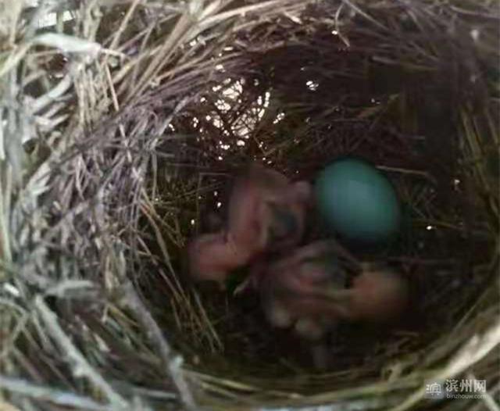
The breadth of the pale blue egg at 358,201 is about 1.4 centimetres.
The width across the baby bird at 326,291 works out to 1.7 centimetres.
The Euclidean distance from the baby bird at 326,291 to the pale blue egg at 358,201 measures 1.9 centimetres.
